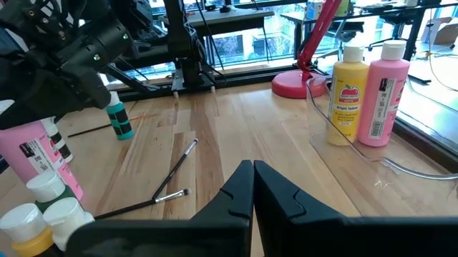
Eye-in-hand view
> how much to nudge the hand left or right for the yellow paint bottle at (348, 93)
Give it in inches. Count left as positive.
-6.4
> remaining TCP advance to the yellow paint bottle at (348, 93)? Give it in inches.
9.9
